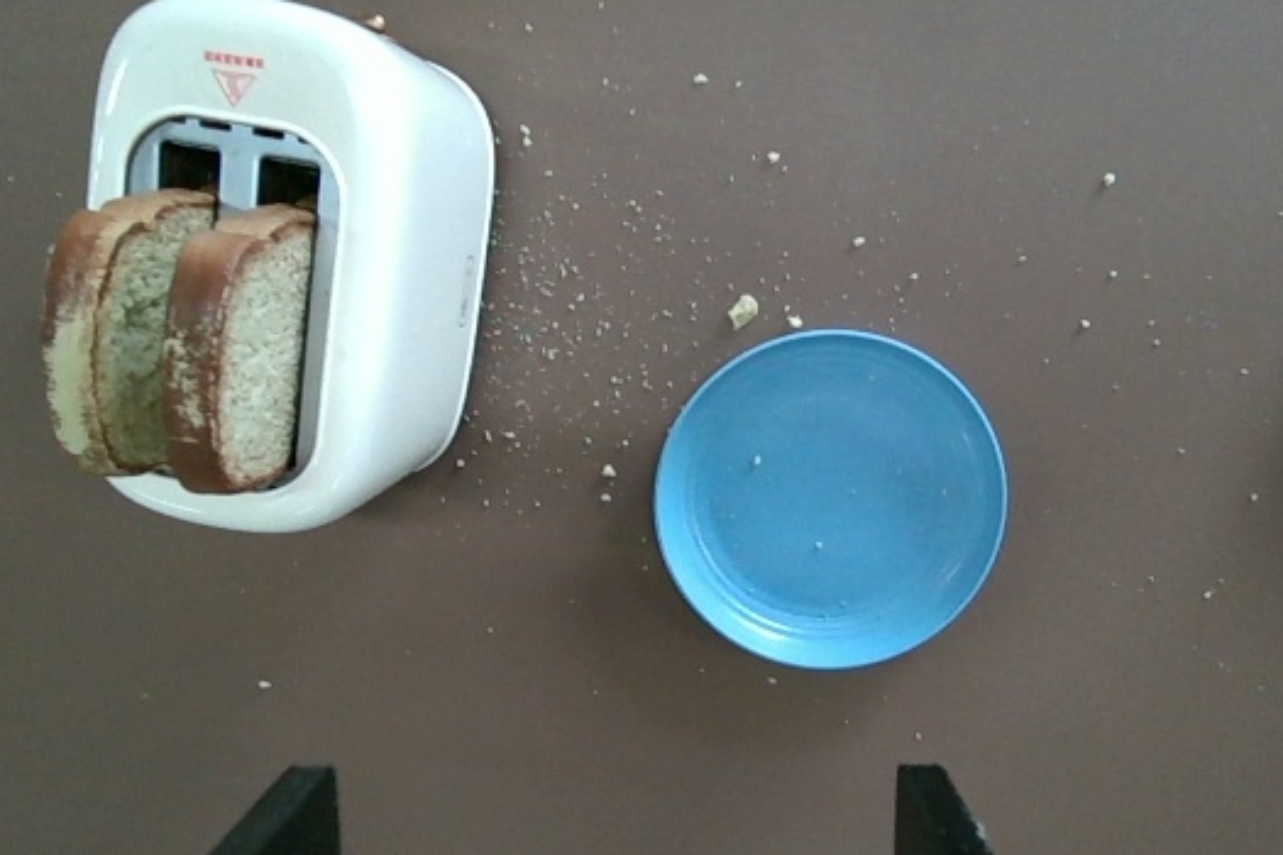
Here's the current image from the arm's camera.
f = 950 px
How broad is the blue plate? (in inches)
approximately 7.7 in
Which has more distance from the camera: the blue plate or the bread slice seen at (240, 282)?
the blue plate
